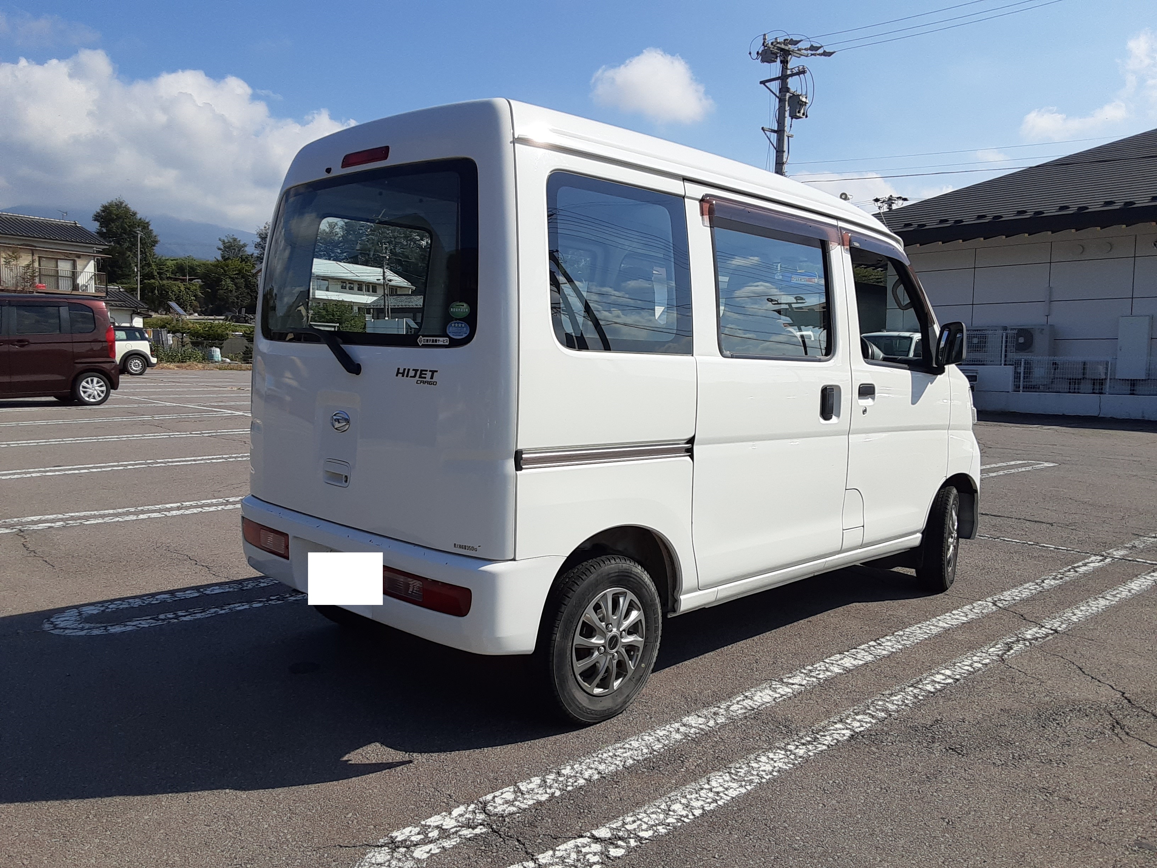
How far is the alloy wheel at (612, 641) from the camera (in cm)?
277.5
